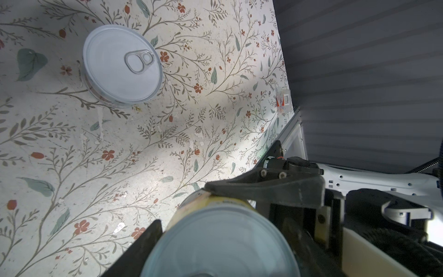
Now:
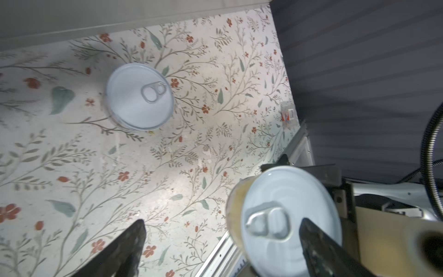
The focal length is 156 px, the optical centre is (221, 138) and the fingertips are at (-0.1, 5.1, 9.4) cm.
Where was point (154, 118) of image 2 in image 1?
[140, 91]
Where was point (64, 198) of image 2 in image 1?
[40, 176]
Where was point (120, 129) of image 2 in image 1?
[103, 103]
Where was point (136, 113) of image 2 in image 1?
[120, 84]
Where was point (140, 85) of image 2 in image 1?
[123, 52]
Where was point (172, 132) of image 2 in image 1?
[161, 110]
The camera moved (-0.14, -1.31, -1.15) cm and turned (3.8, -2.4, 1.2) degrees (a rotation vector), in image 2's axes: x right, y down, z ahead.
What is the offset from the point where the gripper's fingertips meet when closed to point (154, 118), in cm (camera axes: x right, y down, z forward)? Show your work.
Same point in image 1: (140, 91)
Lens distortion: small, but non-square pixels can throw off triangulation
Depth by eye ≈ 19.7 cm
Right of the camera = (x − centre x) × depth ÷ focal length = (154 − 221) × 19.7 ÷ 156 = -8.5 cm
Down from the camera = (y − centre y) × depth ÷ focal length = (118 − 138) × 19.7 ÷ 156 = -2.5 cm
Offset = (right, down, depth) − fingertips = (-8.5, -2.5, 19.7) − (-0.1, 5.1, 9.4) = (-8.4, -7.6, 10.3) cm
Between the fingers? no
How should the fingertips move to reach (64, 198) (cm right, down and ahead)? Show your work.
Same point in image 1: (40, 176)
Lens distortion: small
With the camera's turn undone = (40, 176) rotated by (-3.8, 2.4, -1.2) degrees = (52, 189)
Shift in x = 52 − 64 = -12 px
Pixels from centre = 52 − 221 = -169 px
Depth = (focal length × move right − pixels from centre × move ahead) ÷ shift = (156 × (-0.14) − (-169) × (-1.15)) ÷ (-12) = (-21.84 − 194.35) ÷ (-12) = -216.19 ÷ (-12) = 18.0 cm
Right of the camera ≈ -18.3 cm
Down from the camera ≈ 6.5 cm
Offset = (right, down, depth) − fingertips = (-18.3, 6.5, 18.0) − (-0.1, 5.1, 9.4) = (-18.2, 1.4, 8.6) cm
Between the fingers? no
